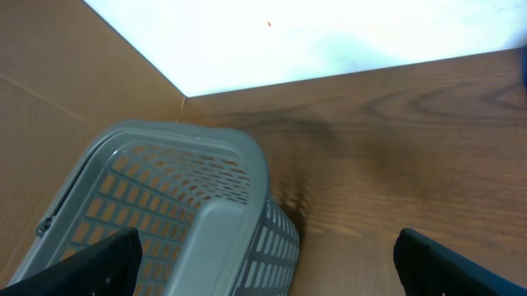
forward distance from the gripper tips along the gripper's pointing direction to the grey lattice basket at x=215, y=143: 19 centimetres
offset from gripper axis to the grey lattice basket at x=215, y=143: left: 5 centimetres, down: 5 centimetres
